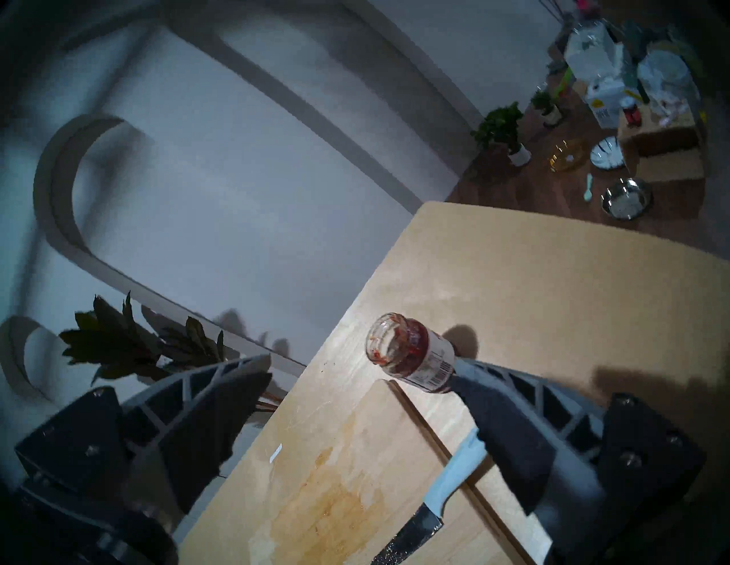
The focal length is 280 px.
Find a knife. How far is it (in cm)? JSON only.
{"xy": [454, 480], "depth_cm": 19.1}
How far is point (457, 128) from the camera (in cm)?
182.2
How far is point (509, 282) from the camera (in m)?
0.278
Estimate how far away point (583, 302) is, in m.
0.207
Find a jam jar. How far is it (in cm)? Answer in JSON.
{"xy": [412, 355], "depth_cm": 23.8}
